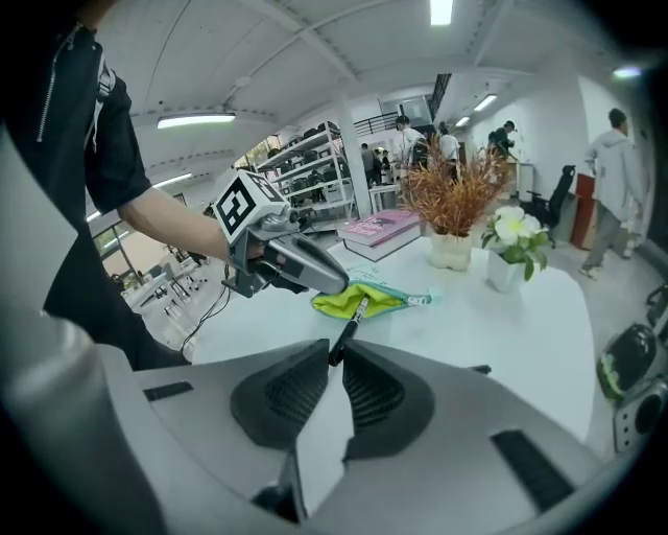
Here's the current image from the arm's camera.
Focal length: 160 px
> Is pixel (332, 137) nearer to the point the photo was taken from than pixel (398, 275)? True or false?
false
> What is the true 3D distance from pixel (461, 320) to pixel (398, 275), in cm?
16.8
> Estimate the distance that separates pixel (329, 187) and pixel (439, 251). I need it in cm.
282.5
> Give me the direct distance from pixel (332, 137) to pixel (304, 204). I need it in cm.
167.0
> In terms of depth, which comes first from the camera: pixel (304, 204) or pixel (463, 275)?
pixel (463, 275)
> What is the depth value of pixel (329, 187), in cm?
274.1
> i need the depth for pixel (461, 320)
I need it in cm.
20.4
